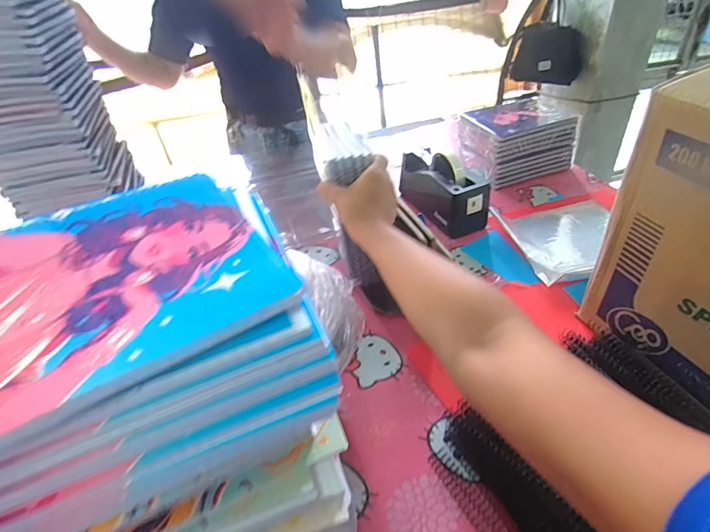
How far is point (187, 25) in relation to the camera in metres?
1.077

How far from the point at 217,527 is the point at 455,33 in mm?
1858

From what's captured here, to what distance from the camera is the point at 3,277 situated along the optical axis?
221 millimetres

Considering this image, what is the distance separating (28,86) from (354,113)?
119.9 cm

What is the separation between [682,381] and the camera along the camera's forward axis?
400mm

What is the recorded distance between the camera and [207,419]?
188 millimetres

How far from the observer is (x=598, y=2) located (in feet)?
4.810

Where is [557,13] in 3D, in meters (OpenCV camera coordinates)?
(0.834, -1.037, 1.599)

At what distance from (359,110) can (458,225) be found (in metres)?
1.168

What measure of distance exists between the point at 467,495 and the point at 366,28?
1.598 meters

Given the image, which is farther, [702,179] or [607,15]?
[607,15]

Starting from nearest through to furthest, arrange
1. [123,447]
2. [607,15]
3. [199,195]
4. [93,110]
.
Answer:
[123,447]
[199,195]
[93,110]
[607,15]

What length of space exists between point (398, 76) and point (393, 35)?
0.157 m

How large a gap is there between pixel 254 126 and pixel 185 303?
3.234 ft

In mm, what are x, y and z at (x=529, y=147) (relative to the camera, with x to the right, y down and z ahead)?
(354, -239, 792)

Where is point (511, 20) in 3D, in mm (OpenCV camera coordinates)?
(667, -1035, 1665)

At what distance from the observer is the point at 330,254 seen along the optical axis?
2.349 feet

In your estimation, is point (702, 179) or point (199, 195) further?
point (702, 179)

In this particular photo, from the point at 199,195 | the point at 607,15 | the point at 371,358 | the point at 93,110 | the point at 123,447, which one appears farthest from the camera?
the point at 607,15

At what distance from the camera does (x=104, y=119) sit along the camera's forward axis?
80.8 cm

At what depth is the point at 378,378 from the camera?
50.0cm

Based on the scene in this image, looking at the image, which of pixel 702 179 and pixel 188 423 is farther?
pixel 702 179

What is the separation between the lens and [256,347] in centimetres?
18.5
